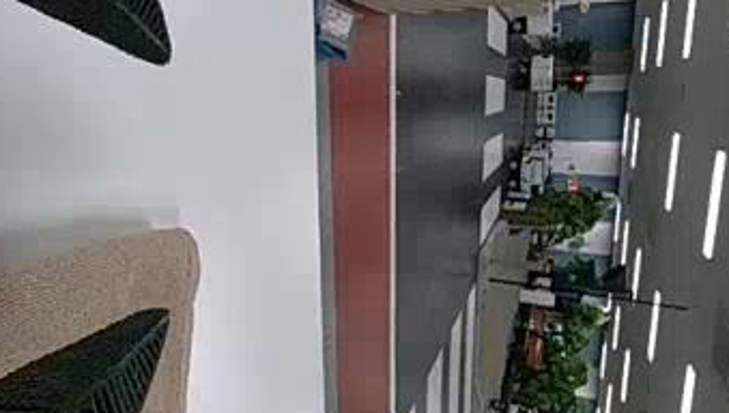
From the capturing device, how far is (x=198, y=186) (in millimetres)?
355

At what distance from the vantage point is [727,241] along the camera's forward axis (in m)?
5.011

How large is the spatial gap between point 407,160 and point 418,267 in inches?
40.62

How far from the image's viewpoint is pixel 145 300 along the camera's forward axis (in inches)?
11.22

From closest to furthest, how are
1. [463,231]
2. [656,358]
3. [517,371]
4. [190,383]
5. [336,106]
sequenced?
1. [190,383]
2. [336,106]
3. [463,231]
4. [656,358]
5. [517,371]

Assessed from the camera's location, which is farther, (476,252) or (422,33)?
(476,252)

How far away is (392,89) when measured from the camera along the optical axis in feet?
10.363

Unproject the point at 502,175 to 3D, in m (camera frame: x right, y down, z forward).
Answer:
(2.516, -0.578, 8.556)

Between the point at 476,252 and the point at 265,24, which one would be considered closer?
the point at 265,24

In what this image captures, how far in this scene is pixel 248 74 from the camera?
0.393 metres

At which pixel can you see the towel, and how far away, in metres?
(78, 285), 0.239 metres

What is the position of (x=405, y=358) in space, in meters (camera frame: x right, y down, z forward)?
(0.337, 1.257, 3.931)

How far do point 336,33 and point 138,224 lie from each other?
6.118ft

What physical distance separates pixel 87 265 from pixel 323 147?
211.0 centimetres

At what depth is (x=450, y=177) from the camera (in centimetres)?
489.5

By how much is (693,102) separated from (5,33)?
8244mm

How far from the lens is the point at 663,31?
9.116 meters

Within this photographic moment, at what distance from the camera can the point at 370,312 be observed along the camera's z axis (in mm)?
3167
